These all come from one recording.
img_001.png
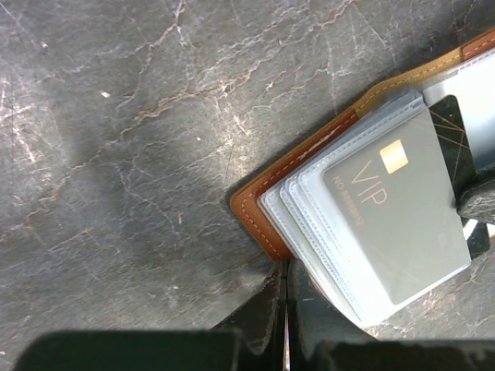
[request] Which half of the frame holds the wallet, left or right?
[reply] right
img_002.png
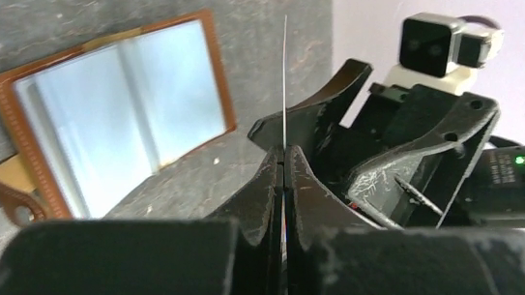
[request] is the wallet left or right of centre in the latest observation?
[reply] left
